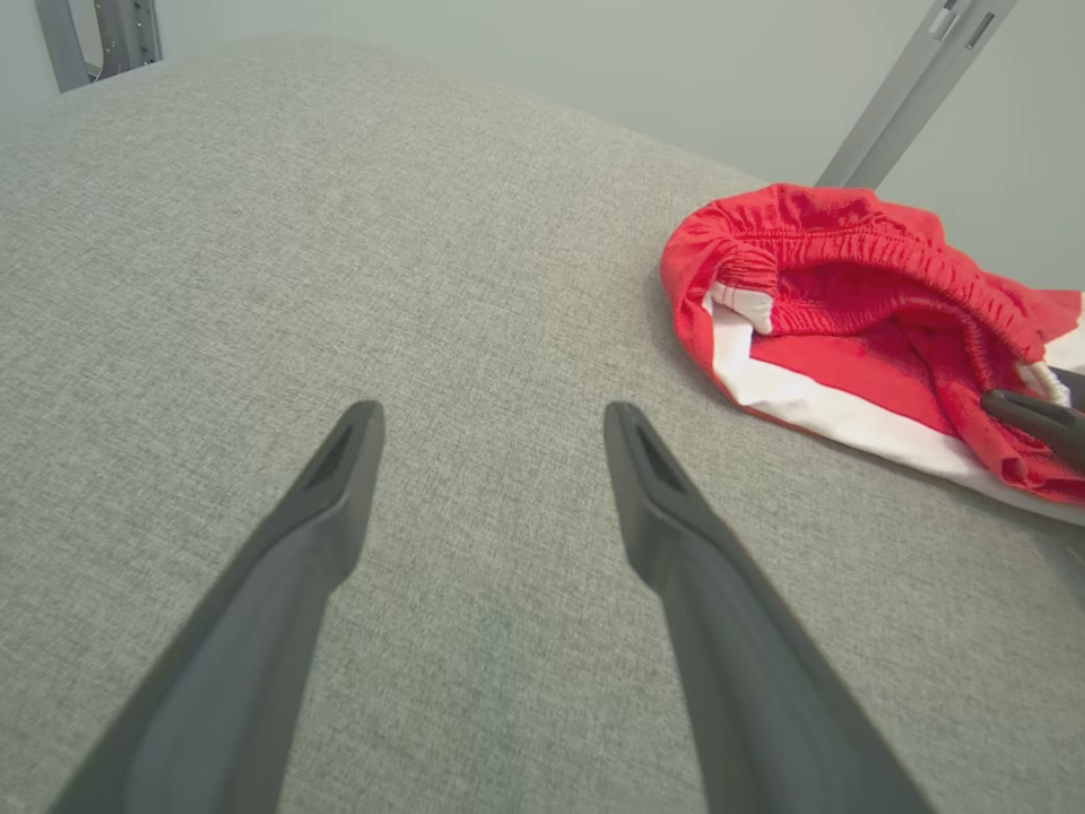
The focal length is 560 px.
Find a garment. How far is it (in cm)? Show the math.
Pixel: (851, 329)
Opposite edges: (899, 461), (970, 260)
Size in the image = √((970 − 899)² + (461 − 260)²) = 213 px
Real size ≈ 8.1 cm
Distance from the camera = focal length × real size / size in the image = 560 × 8.1 / 213 = 21.3 cm
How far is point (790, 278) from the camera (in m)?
0.226
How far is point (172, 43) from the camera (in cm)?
72.5
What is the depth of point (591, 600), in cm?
14.8
